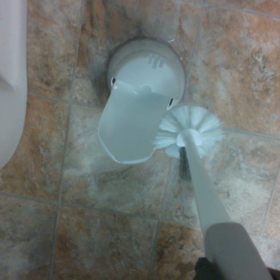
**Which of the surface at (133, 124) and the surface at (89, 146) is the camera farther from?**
the surface at (89, 146)

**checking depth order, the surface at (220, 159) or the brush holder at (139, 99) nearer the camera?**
the brush holder at (139, 99)

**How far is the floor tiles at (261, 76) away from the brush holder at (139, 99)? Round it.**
9 inches

